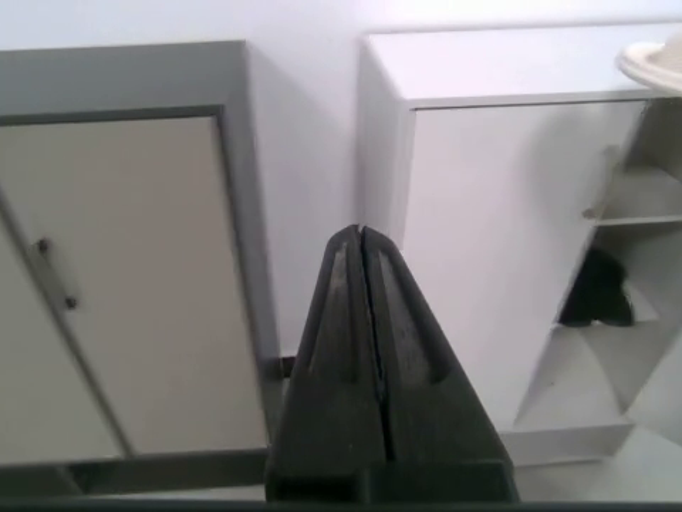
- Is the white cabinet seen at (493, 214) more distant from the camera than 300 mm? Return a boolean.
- true
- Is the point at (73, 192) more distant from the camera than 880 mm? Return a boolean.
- false
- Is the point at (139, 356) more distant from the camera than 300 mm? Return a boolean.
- true
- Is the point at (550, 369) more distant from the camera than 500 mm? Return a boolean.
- true
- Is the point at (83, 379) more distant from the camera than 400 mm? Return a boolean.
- true
